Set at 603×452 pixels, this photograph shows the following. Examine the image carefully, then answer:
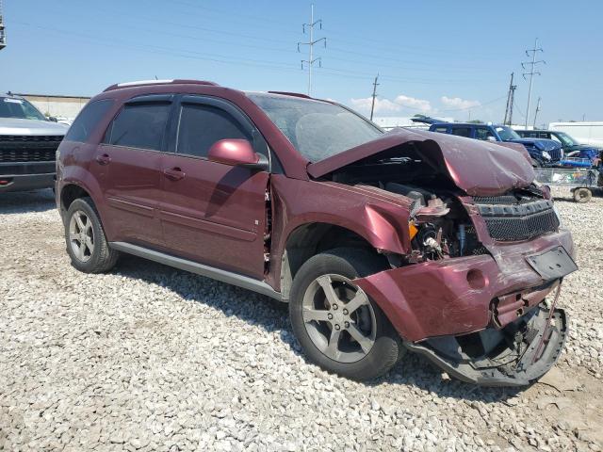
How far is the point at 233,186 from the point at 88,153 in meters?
2.14

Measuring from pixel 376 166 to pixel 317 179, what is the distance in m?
0.52

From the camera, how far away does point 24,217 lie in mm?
8023

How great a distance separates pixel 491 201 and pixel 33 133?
7.96 meters

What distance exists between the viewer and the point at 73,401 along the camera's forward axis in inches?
109

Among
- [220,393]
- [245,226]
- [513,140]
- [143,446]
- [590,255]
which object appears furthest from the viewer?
[513,140]

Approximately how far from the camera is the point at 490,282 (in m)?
2.54

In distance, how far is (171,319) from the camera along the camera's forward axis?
3934 mm

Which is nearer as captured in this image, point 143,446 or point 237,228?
point 143,446

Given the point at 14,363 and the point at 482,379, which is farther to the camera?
the point at 14,363

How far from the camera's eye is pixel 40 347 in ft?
11.2

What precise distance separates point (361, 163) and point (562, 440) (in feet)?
6.37

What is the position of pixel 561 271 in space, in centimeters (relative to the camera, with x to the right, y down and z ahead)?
(158, 28, 289)

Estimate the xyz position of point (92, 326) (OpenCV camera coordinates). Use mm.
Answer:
(-1657, 797, 3760)

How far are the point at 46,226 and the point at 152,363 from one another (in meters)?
5.22

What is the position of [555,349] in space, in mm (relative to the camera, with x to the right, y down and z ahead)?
(1646, 803, 3070)

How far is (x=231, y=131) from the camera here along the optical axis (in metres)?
3.67

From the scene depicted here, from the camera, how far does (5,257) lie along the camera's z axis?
18.5 feet

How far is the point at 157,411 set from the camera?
2.69 meters

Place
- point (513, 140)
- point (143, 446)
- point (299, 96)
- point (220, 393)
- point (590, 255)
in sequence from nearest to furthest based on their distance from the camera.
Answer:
point (143, 446) < point (220, 393) < point (299, 96) < point (590, 255) < point (513, 140)

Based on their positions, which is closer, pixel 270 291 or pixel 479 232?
pixel 479 232

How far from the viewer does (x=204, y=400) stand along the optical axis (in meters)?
2.81

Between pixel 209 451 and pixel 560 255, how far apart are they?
2.41 metres
